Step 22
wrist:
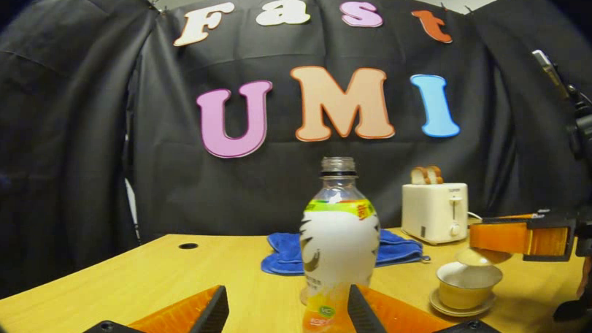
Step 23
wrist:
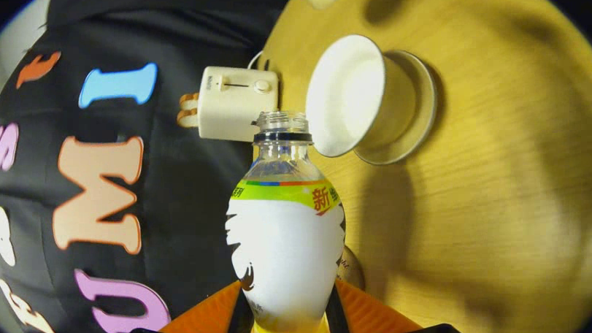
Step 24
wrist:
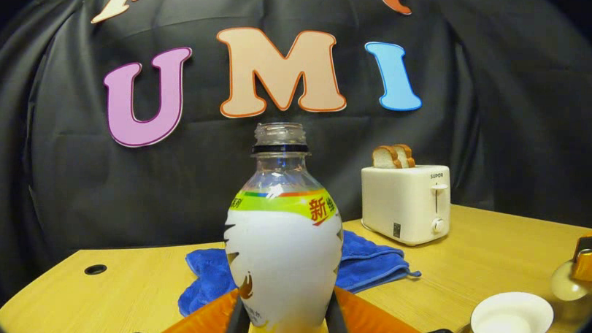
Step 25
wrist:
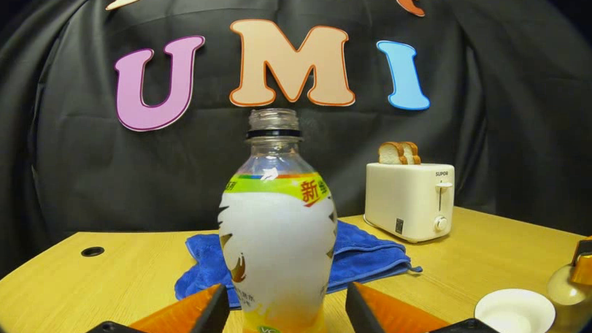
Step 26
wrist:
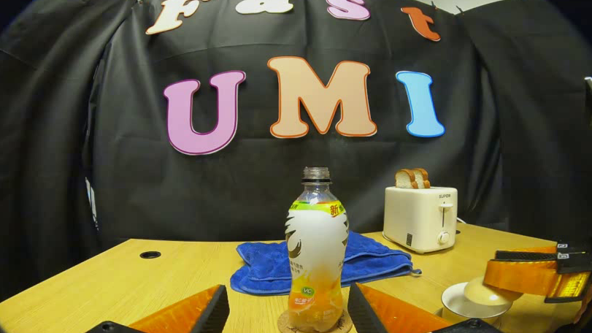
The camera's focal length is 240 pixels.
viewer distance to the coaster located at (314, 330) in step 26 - 18.5 cm
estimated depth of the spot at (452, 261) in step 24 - 28.7 cm
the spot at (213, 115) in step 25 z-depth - 53.5 cm
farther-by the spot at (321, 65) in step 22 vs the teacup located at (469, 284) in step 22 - 61.3 cm
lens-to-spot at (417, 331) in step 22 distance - 6.8 cm
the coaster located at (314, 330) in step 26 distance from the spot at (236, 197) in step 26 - 50.9 cm
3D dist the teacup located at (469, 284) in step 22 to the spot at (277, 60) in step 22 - 87.4 cm
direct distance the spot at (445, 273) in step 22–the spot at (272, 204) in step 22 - 57.8 cm
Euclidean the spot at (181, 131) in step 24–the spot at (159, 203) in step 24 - 20.6 cm
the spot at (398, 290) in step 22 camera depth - 26.8 cm
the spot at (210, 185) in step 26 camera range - 63.8 cm
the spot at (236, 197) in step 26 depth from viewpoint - 64.7 cm
